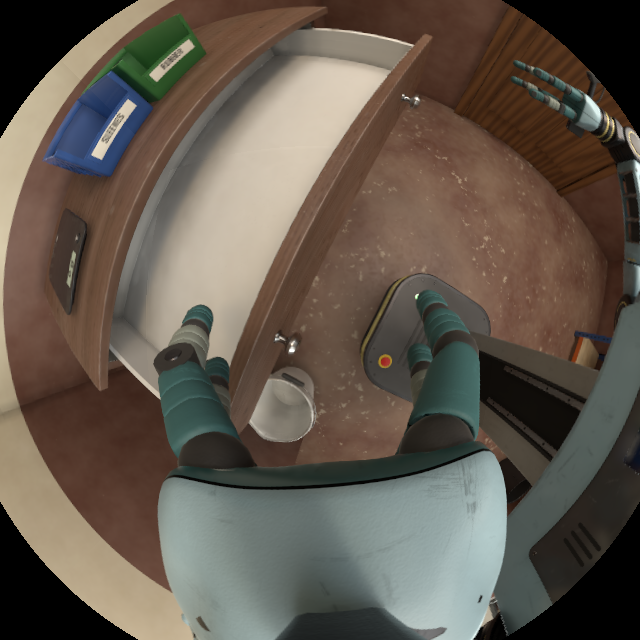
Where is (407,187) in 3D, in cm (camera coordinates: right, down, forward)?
(41.8, -63.3, 87.2)

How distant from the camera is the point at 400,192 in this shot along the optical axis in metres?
0.880

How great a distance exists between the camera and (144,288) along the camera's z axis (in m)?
0.360

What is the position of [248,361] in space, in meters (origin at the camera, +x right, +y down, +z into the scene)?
(-0.072, 0.042, 0.213)

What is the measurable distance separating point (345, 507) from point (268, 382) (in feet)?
3.361

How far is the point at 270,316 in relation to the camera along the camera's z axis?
215mm

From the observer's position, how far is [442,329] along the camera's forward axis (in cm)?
7.9

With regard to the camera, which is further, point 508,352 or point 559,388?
point 508,352

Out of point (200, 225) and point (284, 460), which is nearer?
point (200, 225)

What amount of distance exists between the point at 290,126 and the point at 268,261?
0.268m

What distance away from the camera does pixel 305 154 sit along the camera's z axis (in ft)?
0.981

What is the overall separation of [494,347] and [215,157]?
0.776 meters

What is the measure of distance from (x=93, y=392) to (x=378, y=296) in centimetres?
126.6

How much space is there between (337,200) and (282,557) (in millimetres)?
276

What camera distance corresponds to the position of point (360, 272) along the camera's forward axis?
37.08 inches

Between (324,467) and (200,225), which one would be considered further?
(200,225)

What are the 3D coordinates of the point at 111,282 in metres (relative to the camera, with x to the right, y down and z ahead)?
(-0.290, -0.052, 0.209)

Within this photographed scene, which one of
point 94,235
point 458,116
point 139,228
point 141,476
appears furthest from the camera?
point 458,116

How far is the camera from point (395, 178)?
0.874m

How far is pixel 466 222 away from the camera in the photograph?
85.1cm

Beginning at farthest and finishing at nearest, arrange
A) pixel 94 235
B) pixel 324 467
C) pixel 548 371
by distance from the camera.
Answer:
pixel 548 371 > pixel 94 235 > pixel 324 467

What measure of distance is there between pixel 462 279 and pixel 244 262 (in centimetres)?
97.2

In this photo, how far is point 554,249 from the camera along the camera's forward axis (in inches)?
30.21
